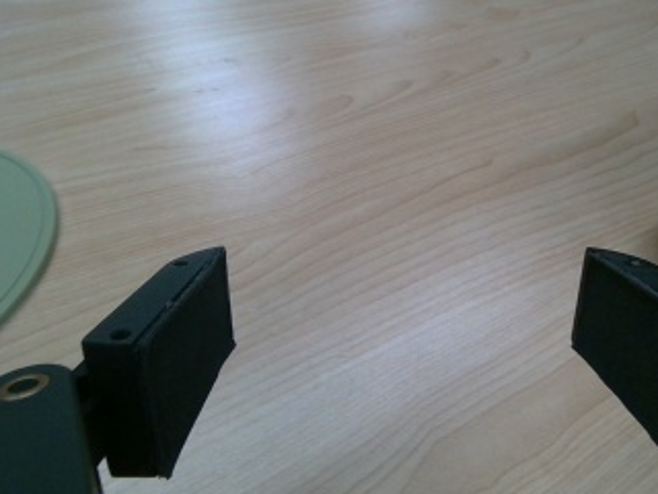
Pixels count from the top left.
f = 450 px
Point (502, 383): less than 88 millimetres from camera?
nope
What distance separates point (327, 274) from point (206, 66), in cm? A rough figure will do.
20 centimetres
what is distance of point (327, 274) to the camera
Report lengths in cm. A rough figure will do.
21 centimetres
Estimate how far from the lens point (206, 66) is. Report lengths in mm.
324 millimetres
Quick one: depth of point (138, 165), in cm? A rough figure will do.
26 centimetres
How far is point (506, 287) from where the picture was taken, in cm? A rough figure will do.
21 centimetres
